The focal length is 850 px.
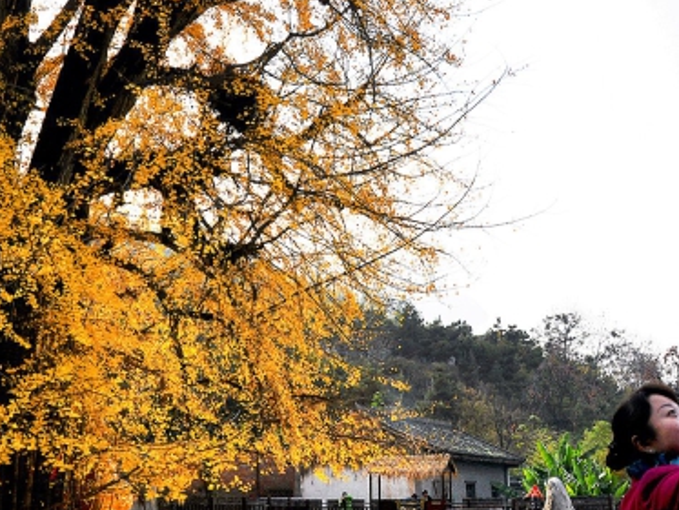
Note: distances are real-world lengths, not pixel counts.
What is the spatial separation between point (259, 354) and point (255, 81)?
347cm

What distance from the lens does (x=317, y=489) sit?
110ft

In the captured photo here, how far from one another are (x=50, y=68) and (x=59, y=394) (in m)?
5.90

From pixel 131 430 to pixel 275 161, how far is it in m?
4.25

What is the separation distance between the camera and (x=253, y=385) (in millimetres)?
11215

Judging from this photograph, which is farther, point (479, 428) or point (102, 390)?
point (479, 428)

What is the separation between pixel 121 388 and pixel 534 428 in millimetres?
39253

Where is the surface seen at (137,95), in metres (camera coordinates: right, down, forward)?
(-2.66, -2.10, 11.08)

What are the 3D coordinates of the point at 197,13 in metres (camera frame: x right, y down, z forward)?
(-1.85, -3.14, 11.06)

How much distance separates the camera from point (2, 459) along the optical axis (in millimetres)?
8802

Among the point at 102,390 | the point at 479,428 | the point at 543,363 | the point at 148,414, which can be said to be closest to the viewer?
the point at 102,390

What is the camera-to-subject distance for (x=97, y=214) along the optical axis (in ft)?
34.0

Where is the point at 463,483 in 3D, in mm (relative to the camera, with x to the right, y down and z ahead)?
(4951, 9181, 34284)

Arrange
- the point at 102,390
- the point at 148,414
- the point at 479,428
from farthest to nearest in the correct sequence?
the point at 479,428
the point at 148,414
the point at 102,390

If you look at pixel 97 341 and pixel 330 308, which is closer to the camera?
pixel 97 341

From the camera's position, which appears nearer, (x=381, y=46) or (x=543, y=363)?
(x=381, y=46)

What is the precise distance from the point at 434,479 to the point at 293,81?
26486mm

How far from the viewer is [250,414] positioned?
11483 millimetres

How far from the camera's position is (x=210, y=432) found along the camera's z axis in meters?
12.2

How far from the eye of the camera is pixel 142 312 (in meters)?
11.3

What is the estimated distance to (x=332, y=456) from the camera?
11.2m

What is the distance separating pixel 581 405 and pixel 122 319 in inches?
1738

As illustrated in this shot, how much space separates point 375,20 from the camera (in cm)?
1021
